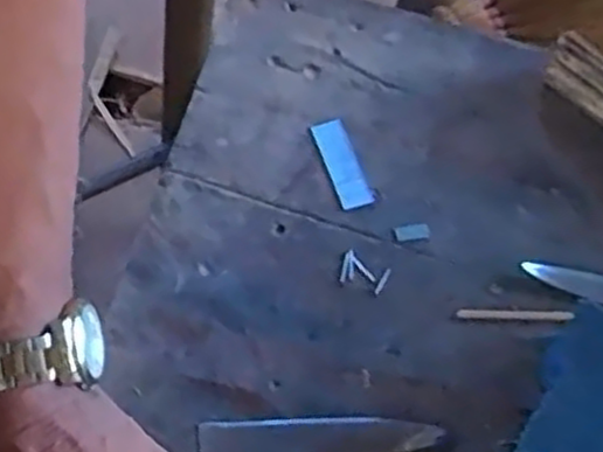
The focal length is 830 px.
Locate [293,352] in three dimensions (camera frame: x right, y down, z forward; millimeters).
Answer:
(-6, 74, 488)

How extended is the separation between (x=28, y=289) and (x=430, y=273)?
0.257 m

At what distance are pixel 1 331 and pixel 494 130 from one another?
348mm

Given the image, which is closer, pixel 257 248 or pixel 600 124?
pixel 257 248

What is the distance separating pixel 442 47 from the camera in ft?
1.930

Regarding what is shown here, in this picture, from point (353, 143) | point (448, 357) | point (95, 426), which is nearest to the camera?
point (95, 426)

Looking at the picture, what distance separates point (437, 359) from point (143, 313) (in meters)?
0.171

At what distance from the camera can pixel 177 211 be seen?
0.510m

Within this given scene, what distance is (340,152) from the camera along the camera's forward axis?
54.5cm

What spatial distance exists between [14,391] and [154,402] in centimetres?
11.3

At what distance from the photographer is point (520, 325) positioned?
51.8cm

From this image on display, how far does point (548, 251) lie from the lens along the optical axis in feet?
1.781

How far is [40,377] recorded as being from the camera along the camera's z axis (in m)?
0.367

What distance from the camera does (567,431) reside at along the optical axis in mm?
455

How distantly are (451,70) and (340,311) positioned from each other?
0.184 metres

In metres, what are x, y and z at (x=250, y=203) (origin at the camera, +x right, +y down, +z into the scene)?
(-0.033, -0.013, 0.524)

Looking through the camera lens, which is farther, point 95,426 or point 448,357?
point 448,357

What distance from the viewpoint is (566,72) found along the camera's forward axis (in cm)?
57.6

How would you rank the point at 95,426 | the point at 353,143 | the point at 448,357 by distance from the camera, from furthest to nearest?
the point at 353,143 > the point at 448,357 > the point at 95,426

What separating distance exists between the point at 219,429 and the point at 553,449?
0.561 feet

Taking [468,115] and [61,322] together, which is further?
[468,115]

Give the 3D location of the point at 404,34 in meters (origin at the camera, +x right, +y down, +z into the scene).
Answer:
(0.063, -0.124, 0.584)

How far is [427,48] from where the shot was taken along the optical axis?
1.920ft
